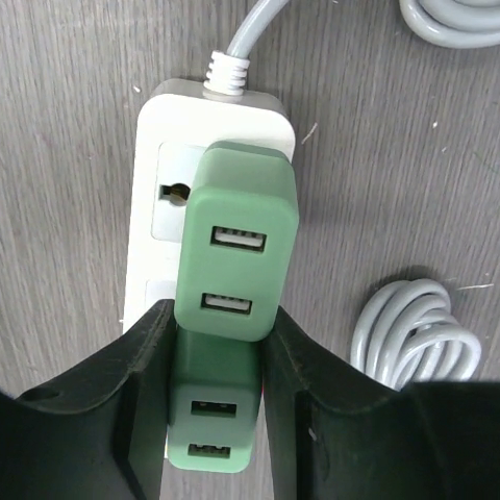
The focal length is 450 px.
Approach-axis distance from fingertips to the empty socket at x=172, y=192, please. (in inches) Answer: 1.1 inches
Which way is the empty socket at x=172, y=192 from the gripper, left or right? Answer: left
